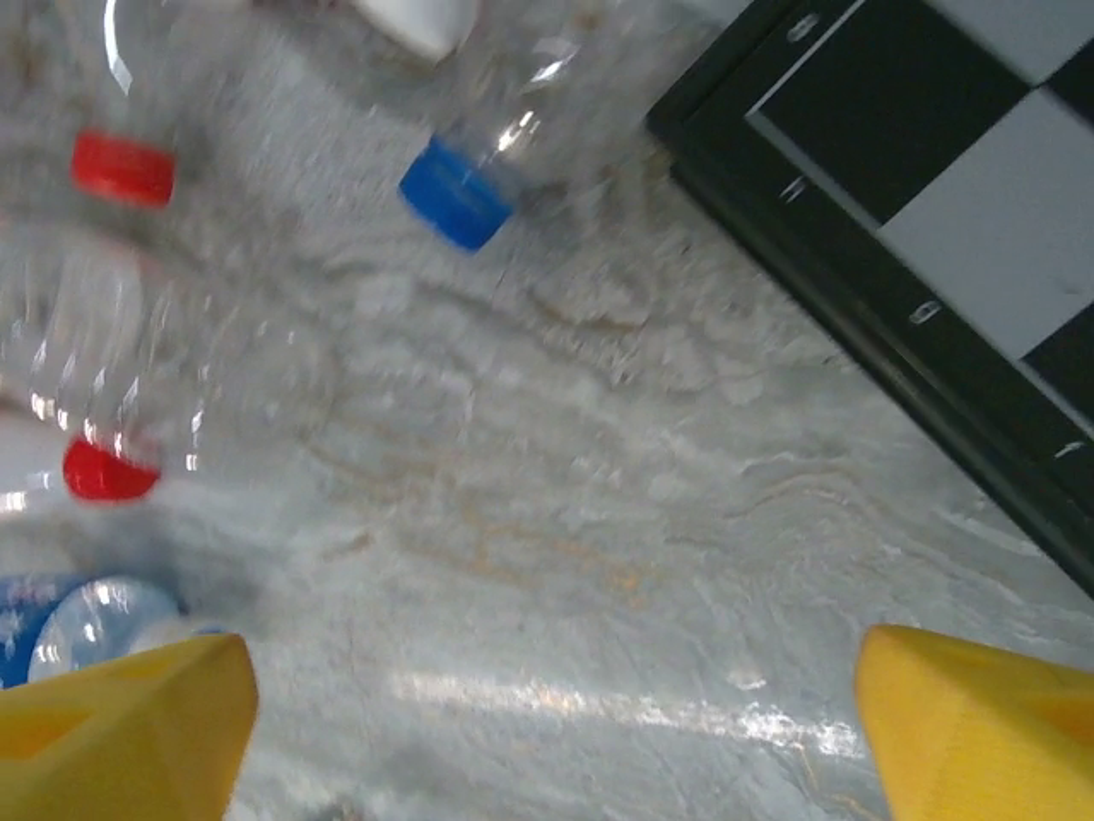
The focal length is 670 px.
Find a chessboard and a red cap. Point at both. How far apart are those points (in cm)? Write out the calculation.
Chessboard: at (894, 149), depth: about 14.4 cm
Red cap: at (130, 171), depth: about 22.2 cm
Difference in the image plane: about 21.7 cm
Depth difference = 22.2 - 14.4 = 7.8 cm
Straight-line distance = sqrt(difference in the image plane^2 + depth difference^2) = sqrt(21.7^2 + 7.8^2) = 23.1 cm
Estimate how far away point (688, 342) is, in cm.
20.1
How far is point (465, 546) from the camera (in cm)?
22.7
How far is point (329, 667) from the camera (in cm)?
24.7
